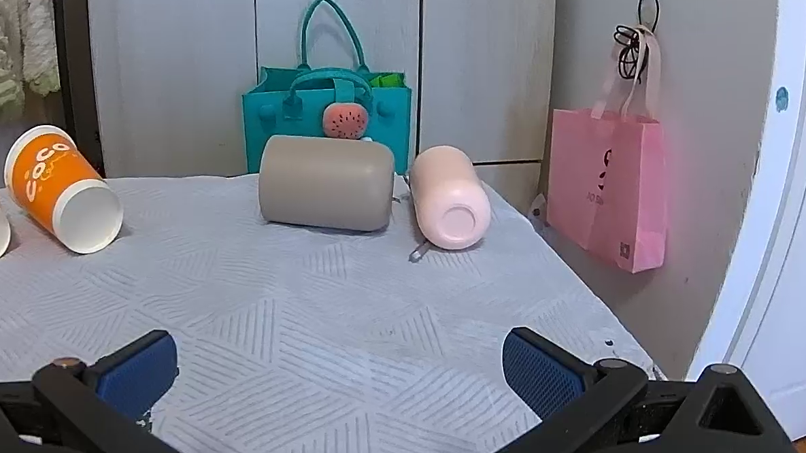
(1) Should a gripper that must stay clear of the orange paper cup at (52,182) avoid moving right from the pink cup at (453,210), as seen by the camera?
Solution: no
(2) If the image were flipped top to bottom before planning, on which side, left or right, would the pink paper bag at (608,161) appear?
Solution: right
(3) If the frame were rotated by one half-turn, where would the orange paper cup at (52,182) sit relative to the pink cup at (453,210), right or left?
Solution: right
